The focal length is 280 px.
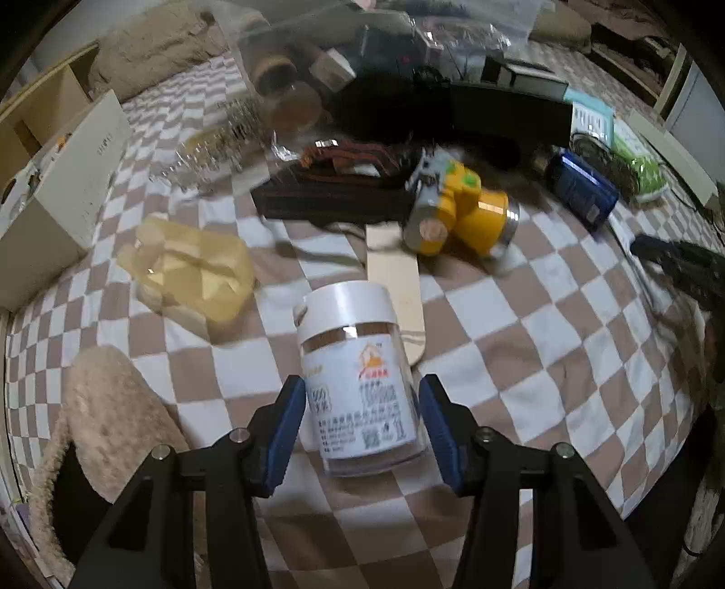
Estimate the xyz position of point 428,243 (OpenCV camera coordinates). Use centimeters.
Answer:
(4.4, -4.2, 18.5)

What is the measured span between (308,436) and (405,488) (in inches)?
2.58

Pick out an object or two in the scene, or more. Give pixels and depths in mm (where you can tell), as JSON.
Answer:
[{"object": "yellow headlamp", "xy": [458, 212], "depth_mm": 182}, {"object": "checked bedspread", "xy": [543, 345], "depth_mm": 174}, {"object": "clear jar", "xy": [359, 376]}, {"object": "white box", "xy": [68, 181]}]

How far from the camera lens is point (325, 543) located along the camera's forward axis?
4.72 inches

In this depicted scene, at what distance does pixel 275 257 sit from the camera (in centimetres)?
19.9

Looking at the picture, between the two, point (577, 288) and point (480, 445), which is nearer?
point (480, 445)

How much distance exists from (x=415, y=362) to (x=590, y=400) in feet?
0.489

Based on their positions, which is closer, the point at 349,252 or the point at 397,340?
the point at 397,340

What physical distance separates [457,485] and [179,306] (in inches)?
8.44

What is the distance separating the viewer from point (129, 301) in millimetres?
183

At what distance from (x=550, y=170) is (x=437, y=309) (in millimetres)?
224

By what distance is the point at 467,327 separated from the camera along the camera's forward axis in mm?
182

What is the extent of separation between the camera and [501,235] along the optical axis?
0.182 metres

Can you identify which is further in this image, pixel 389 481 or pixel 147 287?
pixel 147 287

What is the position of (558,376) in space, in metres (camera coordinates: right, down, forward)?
(0.143, 0.052, 0.163)

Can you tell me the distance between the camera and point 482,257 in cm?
20.4

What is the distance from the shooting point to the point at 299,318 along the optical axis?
13.5 cm

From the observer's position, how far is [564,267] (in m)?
0.201
